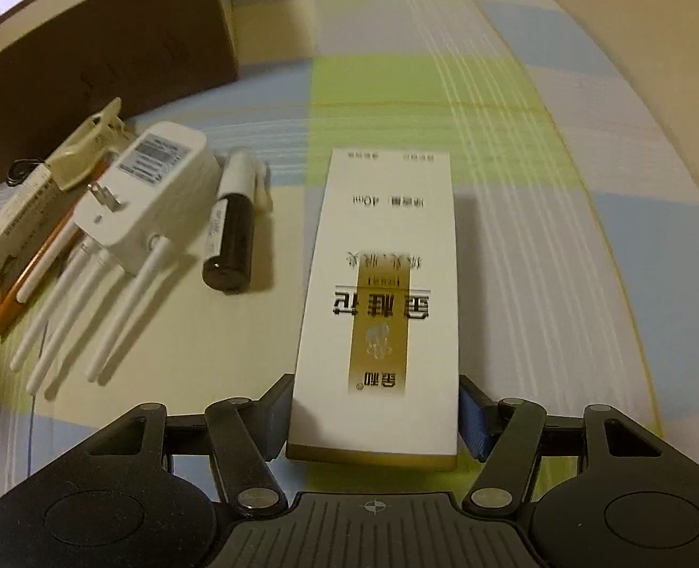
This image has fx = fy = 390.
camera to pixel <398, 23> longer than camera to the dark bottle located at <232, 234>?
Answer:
Yes
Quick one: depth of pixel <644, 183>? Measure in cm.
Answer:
Roughly 21.9 cm from the viewpoint.
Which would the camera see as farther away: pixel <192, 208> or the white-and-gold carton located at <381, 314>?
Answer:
It would be pixel <192, 208>.
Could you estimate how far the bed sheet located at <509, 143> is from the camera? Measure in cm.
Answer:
The camera is 23.8 cm from the bed sheet located at <509, 143>.
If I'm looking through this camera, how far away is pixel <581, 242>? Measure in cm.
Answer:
Maybe 20.0 cm.
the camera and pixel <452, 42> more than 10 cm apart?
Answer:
Yes
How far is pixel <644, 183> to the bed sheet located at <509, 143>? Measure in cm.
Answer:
The distance is about 10.6 cm.
